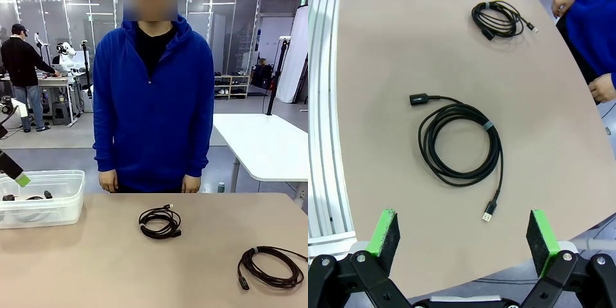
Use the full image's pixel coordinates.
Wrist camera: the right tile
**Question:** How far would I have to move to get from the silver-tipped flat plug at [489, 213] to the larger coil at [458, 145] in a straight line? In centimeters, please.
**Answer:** about 13 cm

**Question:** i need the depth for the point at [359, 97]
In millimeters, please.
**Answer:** about 384 mm

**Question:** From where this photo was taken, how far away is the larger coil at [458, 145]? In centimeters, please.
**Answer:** about 41 cm

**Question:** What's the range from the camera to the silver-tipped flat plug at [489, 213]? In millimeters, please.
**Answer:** about 381 mm

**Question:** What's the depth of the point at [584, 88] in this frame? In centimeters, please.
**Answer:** about 54 cm

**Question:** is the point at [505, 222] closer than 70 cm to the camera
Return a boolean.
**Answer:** true

